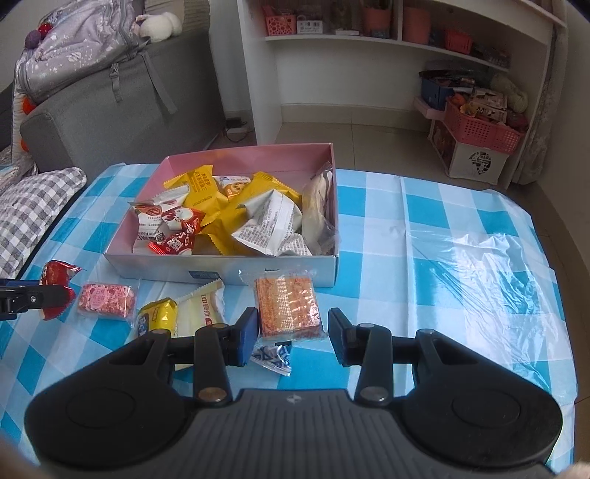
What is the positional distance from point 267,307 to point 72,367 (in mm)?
267

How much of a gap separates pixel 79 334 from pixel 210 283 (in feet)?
0.61

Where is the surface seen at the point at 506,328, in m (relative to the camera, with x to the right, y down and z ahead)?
(0.221, 0.080, 0.212)

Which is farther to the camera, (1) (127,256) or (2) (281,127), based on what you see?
(2) (281,127)

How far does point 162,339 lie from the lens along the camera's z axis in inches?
3.25

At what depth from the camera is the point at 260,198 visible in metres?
0.25

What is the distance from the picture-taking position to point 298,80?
3.507 ft

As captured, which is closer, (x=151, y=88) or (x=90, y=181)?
(x=90, y=181)

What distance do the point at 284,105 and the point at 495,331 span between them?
1.25 metres

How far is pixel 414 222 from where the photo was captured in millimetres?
313

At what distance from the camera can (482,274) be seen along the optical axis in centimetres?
25.6

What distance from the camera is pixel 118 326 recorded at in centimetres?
25.0

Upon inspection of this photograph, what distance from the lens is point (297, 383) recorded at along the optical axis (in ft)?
0.68

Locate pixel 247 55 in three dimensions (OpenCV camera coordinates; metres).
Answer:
(-0.133, -0.583, 0.660)

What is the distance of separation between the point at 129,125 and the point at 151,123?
9.7cm

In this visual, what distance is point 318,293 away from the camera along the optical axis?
26.0 cm

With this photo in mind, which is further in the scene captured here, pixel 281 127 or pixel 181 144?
pixel 281 127

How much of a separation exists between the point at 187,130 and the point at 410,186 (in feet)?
2.68

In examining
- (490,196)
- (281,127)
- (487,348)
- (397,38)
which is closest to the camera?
(487,348)

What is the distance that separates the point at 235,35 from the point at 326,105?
53.3 centimetres

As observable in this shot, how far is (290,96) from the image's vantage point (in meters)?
1.14

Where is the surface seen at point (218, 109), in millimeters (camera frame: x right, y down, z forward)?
(-326, -628, 1076)

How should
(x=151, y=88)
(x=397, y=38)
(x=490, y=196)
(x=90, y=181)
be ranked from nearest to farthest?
(x=490, y=196) < (x=90, y=181) < (x=151, y=88) < (x=397, y=38)
